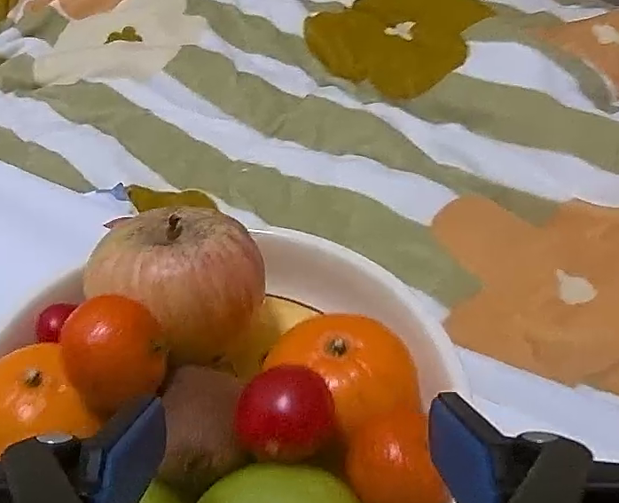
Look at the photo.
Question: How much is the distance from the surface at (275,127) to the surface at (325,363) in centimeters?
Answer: 56.7

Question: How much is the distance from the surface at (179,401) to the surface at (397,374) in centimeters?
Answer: 7.7

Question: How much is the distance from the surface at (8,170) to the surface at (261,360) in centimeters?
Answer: 25.1

